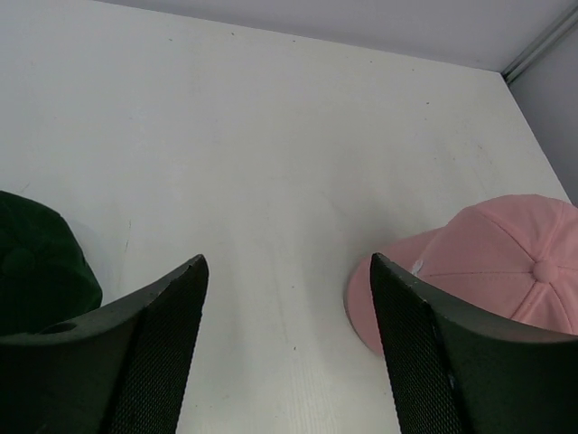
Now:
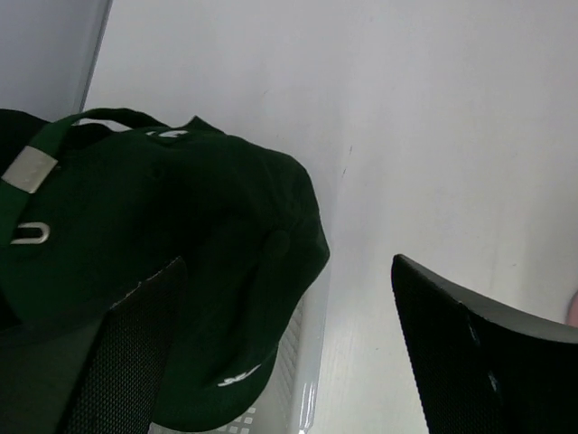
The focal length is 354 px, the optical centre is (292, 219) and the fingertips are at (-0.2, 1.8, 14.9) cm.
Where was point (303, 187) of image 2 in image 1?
[53, 222]
